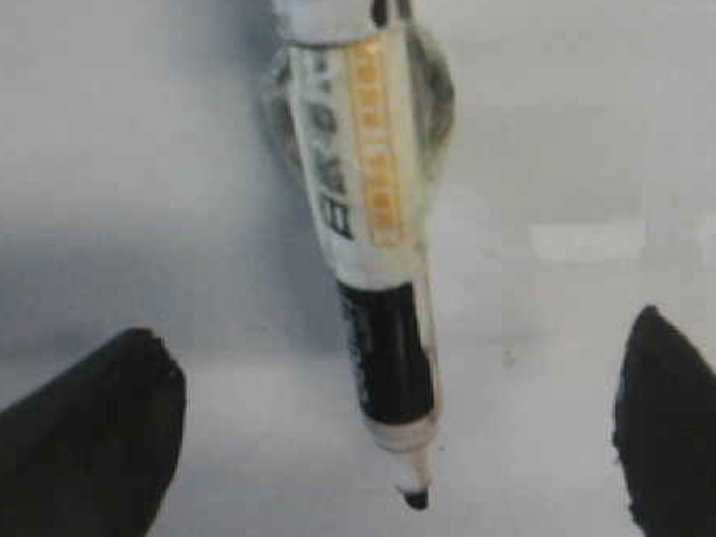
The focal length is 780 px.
> What's the distance to the black-tipped marker near (x=369, y=262) from the camera position?
11.7 centimetres
> What's the distance to point (x=382, y=293) from the camera position?
12.0 centimetres
> What's the distance to point (x=330, y=355) from the camera position?
16.9 centimetres
> What's the distance to point (x=659, y=403) from the camera position?
10.0 centimetres
> What's the distance to point (x=517, y=349) from the camera position?
17.0 centimetres
